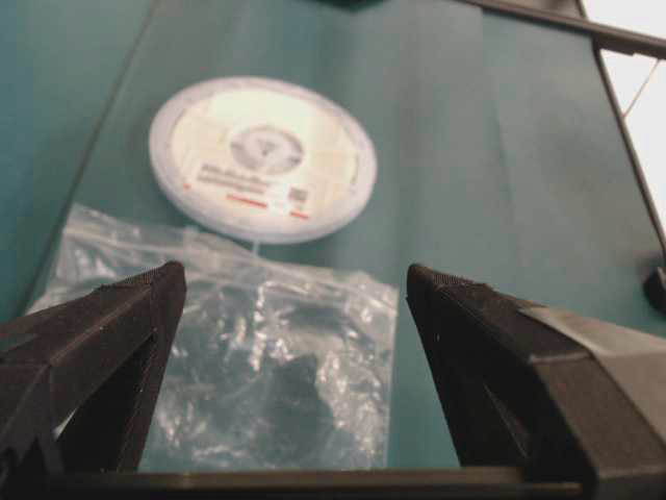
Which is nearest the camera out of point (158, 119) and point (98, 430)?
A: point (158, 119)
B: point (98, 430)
B
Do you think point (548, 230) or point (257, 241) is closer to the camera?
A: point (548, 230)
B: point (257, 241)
B
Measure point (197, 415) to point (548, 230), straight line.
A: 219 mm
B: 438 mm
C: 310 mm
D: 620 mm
C
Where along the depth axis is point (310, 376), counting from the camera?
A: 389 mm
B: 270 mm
A
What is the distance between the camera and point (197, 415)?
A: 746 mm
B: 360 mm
B
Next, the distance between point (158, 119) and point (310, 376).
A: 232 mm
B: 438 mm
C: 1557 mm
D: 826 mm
A
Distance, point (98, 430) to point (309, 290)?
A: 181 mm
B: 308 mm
B
